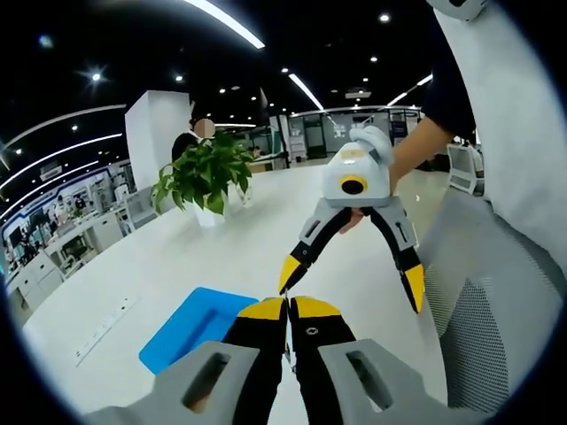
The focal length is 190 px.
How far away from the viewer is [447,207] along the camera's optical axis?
0.247 m

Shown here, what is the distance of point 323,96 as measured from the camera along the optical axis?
4.857 m

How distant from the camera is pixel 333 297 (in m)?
0.277

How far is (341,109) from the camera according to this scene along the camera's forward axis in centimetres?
514.5

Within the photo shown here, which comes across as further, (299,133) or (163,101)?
(299,133)

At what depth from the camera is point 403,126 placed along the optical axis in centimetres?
479.1

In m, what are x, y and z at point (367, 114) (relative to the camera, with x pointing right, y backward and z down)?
(2.569, -5.037, -3.172)

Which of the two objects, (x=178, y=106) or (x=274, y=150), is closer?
(x=274, y=150)

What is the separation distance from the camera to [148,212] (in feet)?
6.600

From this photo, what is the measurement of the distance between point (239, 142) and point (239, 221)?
0.281m

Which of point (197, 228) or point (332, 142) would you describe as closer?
point (197, 228)

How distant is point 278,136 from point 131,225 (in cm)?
211.0

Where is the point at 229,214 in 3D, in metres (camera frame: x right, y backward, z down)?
(-0.233, -0.737, 0.006)

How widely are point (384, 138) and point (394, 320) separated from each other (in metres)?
0.240

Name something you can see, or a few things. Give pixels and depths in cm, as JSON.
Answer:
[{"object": "potted plant", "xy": [205, 173], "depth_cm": 49.9}, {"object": "container", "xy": [199, 323], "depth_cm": 24.3}]

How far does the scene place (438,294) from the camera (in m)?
0.212

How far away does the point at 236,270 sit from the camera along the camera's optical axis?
389 millimetres

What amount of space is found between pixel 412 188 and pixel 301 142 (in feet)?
12.176
